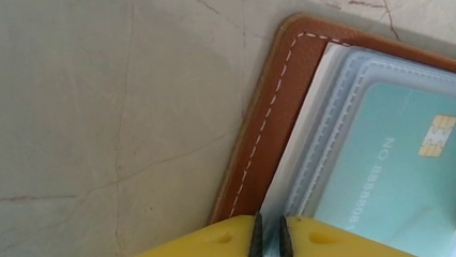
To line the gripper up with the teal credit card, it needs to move 33 millimetres right.
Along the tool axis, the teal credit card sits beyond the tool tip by 12 millimetres.
